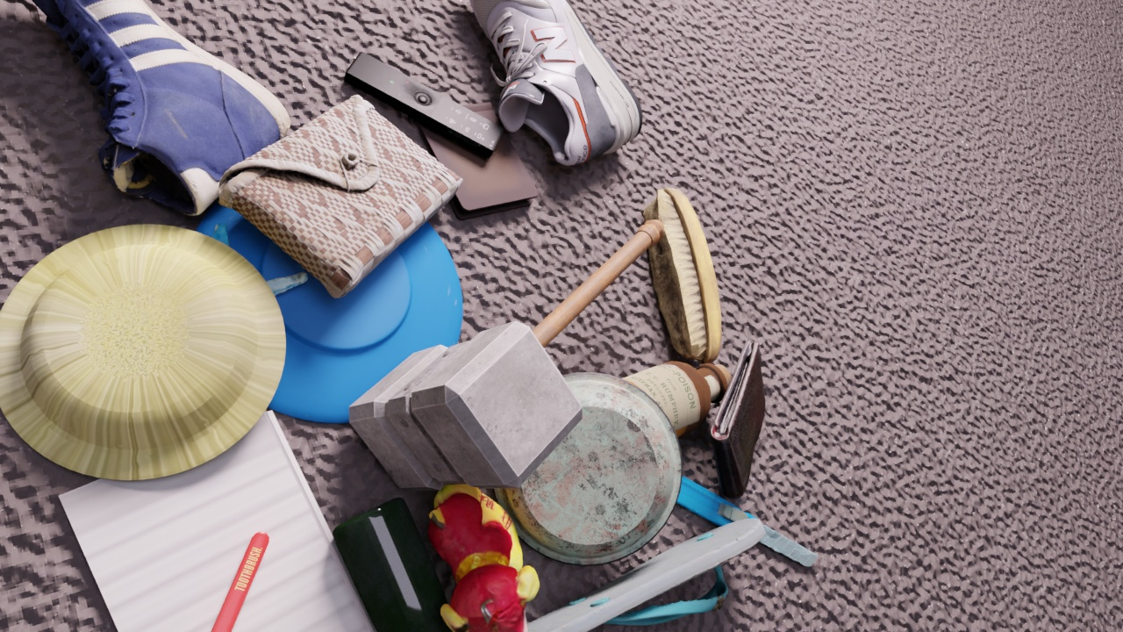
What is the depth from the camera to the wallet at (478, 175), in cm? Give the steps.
Edge pixels: (465, 104), (508, 208)
Real size parallel to the image plane ≈ 10.8 cm
Size in the image = √((508 - 465)² + (208 - 104)²) = 113 px
Focal length ≈ 810 px
Depth = focal length · real size / size in the image = 810 · 10.8 / 113 = 77.4 cm
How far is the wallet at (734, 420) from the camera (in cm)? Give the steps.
Edge pixels: (757, 343), (721, 493)
Real size parallel to the image plane ≈ 14.6 cm
Size in the image = √((757 - 721)² + (493 - 343)²) = 154 px
Depth = focal length · real size / size in the image = 810 · 14.6 / 154 = 76.8 cm
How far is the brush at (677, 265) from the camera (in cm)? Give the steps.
Edge pixels: (662, 188), (705, 363)
Real size parallel to the image plane ≈ 18.1 cm
Size in the image = √((705 - 662)² + (363 - 188)²) = 180 px
Depth = focal length · real size / size in the image = 810 · 18.1 / 180 = 81.5 cm
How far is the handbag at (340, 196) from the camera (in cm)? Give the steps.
Edge pixels: (263, 148), (389, 254)
Real size parallel to the image plane ≈ 13.4 cm
Size in the image = √((389 - 263)² + (254 - 148)²) = 165 px
Depth = focal length · real size / size in the image = 810 · 13.4 / 165 = 65.8 cm
